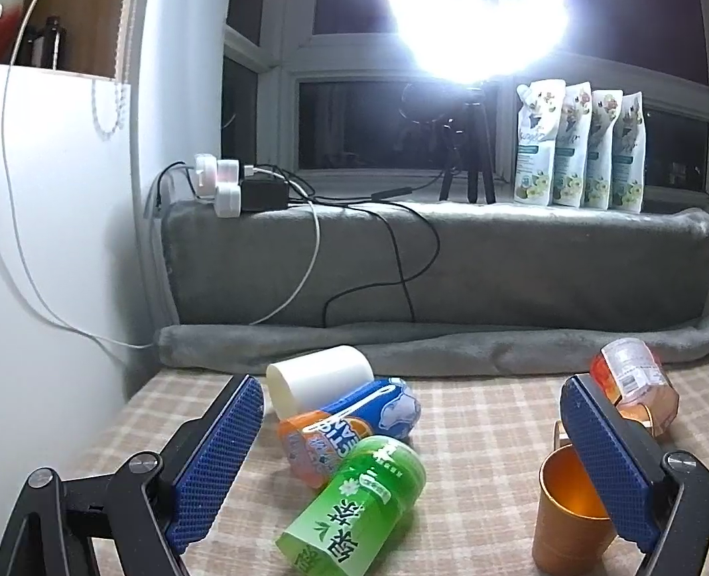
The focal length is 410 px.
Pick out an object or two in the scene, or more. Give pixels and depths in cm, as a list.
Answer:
- green tea bottle (354, 508): 23.8 cm

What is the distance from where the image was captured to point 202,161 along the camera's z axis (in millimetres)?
484

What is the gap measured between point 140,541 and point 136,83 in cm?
60.3

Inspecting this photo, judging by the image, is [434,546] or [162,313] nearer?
[434,546]

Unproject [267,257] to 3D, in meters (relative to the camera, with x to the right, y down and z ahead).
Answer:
(-0.114, -0.039, 0.525)

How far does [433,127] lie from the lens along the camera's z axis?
3.947ft

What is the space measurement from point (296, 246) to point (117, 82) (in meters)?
0.349

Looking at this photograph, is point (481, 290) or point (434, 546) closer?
point (434, 546)

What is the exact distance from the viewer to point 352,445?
1.059ft

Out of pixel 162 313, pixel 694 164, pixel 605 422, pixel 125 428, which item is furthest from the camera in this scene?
pixel 694 164

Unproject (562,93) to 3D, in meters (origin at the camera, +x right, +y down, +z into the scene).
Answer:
(0.330, -0.317, 0.548)

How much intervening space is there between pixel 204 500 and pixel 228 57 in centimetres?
103.3

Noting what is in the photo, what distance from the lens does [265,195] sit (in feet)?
1.690

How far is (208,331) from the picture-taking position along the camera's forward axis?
51.4 centimetres

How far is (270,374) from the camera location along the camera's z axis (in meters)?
0.406

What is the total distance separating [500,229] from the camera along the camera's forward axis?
0.482 meters

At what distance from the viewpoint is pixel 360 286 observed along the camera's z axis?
1.714 ft

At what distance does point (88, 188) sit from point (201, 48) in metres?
0.388
